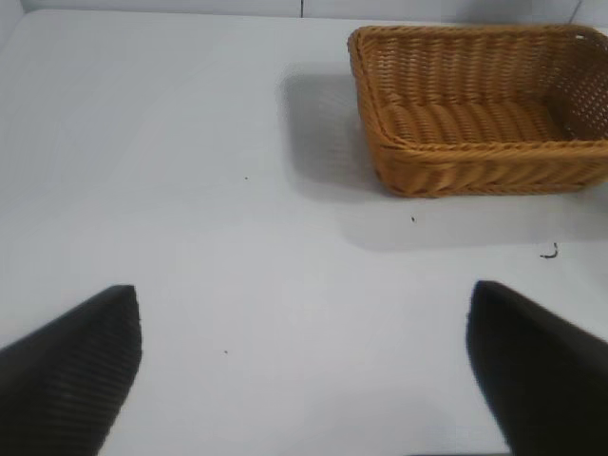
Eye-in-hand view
**What depth does the camera see the point at (233, 161) at?
[a] 50.1 cm
[b] 26.8 cm**
a

**What depth does the camera see the basket @ (475, 171) at?
[a] 43.6 cm
[b] 20.2 cm**
a

**Tell which is farther away: the point at (109, 67) or the point at (201, 370).
[a] the point at (109, 67)
[b] the point at (201, 370)**
a

**distance from camera to the point at (383, 156)?
[a] 19.6 cm
[b] 42.8 cm**
b

**What distance separates the point at (400, 112) from the camera?
[a] 97.3 cm
[b] 172.5 cm
[c] 54.9 cm**
c

**The point at (163, 241) is how far from the camera?
[a] 43.5 cm
[b] 21.6 cm
[c] 87.5 cm
[d] 10.8 cm**
a

**distance the basket @ (475, 171) and the point at (57, 296)
[a] 24.4 cm
[b] 36.7 cm**
b

**How far away does the point at (57, 296) sit from the point where this was shot?
[a] 39.8 cm
[b] 58.6 cm**
a

